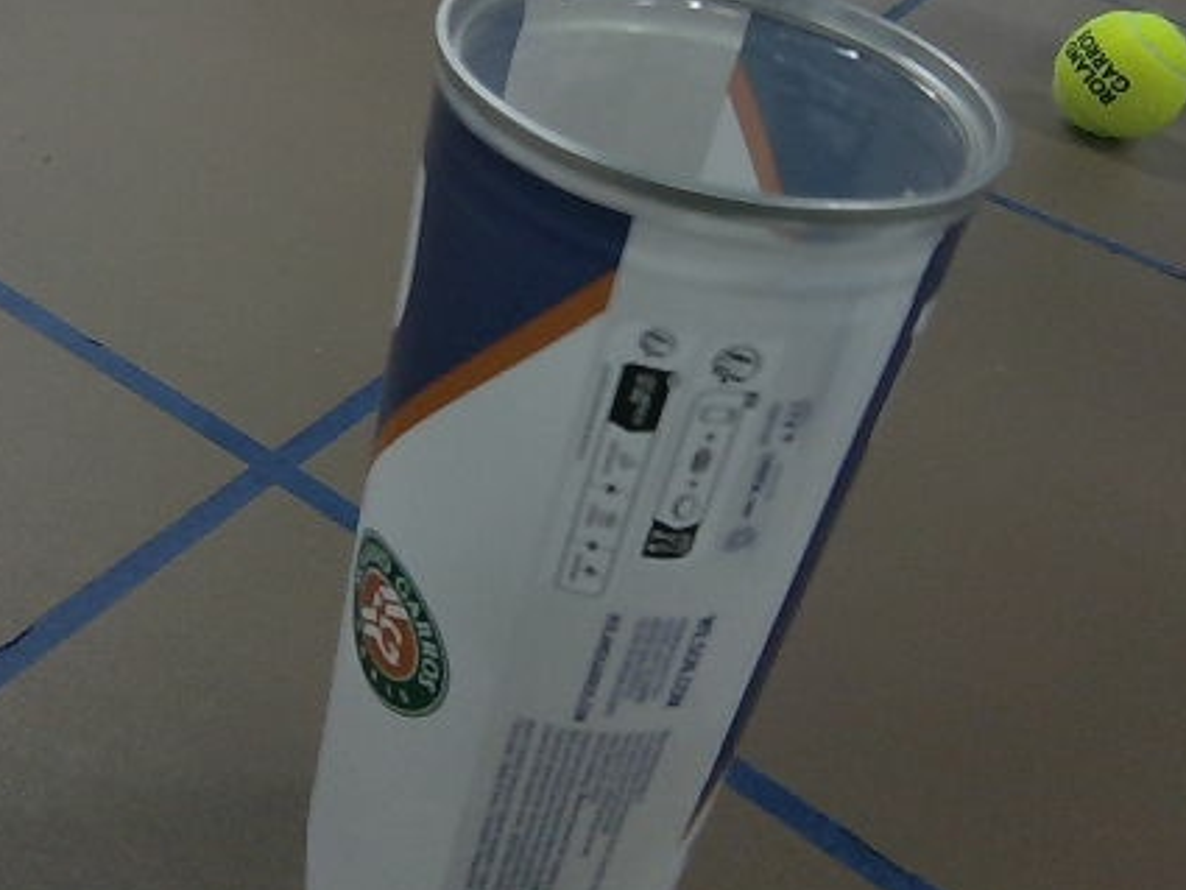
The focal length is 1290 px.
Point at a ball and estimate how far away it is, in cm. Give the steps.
Position in the image: (1126, 71)
Opposite edges: (1124, 12), (1124, 138)
Size in pixels = 138 - 12 = 126 px
Physical size ≈ 6.7 cm
Distance = focal length * physical size / size in pixels = 1290 * 6.7 / 126 = 68.6 cm
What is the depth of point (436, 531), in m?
0.19
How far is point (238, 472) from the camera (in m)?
0.40
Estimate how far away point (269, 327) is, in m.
0.46
